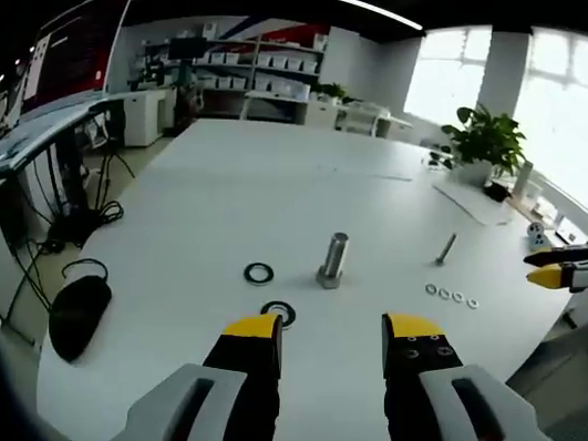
(1) Is the distance from the camera to the spot at (432, 37) greater than the distance to the spot at (465, 71)?
[a] Yes
[b] No
Solution: [a]
(2) What depth would a depth sensor at the camera report for the spot at (131, 222)?
[a] 5.7 inches
[b] 12.4 inches
Solution: [b]
(3) So how far away from us is the spot at (381, 313) in this picture?
[a] 9.6 inches
[b] 13.9 inches
Solution: [a]
(4) Is the spot at (358, 324) further away from the camera than the spot at (300, 113)?
[a] Yes
[b] No
Solution: [b]
(5) How far would I have to move to get from the spot at (358, 324) to the spot at (300, 113) in a straight line?
[a] 133.1 inches
[b] 65.7 inches
Solution: [a]
(6) distance camera the spot at (308, 145)
[a] 16.2 inches
[b] 30.6 inches
[c] 108.3 inches
[d] 57.5 inches
Solution: [b]
(7) How much is the distance from the spot at (432, 37) to the spot at (131, 222)?
[a] 184.1 inches
[b] 119.0 inches
[c] 284.9 inches
Solution: [a]
(8) What's the as-the-crow-flies distance from the spot at (381, 313) to the spot at (308, 145)?
[a] 25.5 inches
[b] 14.4 inches
Solution: [a]
